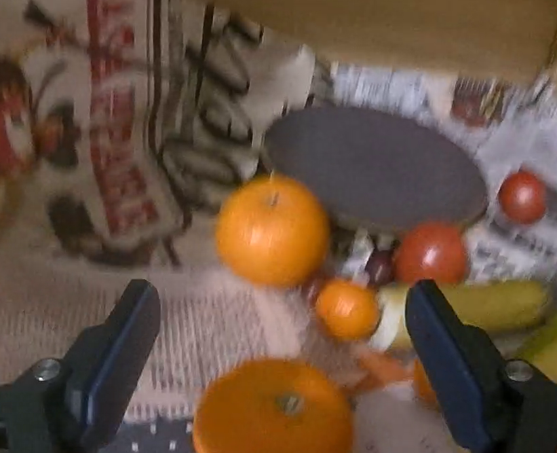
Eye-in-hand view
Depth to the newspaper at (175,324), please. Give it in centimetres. About 22.0 cm.
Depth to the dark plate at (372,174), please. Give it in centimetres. About 34.3 cm.
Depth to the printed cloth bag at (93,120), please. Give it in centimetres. About 30.4 cm.
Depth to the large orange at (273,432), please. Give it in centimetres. About 13.4 cm.
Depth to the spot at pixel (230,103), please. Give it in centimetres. About 37.6 cm.
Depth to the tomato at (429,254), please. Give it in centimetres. About 23.5 cm.
